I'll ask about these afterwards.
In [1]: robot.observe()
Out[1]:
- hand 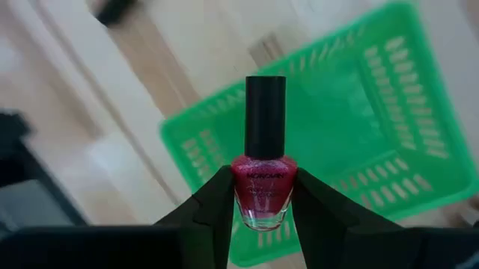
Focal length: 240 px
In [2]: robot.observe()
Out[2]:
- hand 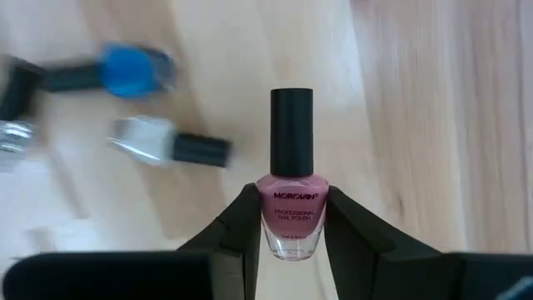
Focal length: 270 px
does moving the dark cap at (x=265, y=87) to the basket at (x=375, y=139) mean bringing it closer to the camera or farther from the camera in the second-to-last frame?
farther

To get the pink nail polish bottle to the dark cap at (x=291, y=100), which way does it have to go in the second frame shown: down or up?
up

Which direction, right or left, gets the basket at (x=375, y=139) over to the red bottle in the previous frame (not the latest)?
left

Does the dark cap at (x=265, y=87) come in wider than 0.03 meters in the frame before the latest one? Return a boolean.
false

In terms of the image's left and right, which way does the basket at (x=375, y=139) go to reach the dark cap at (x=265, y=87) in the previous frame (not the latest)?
left

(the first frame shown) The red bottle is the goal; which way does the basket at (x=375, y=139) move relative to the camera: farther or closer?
closer

